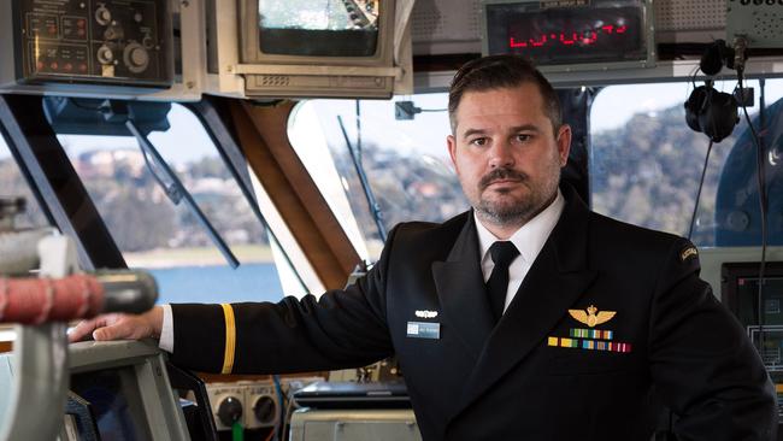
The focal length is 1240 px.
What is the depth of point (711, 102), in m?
3.941
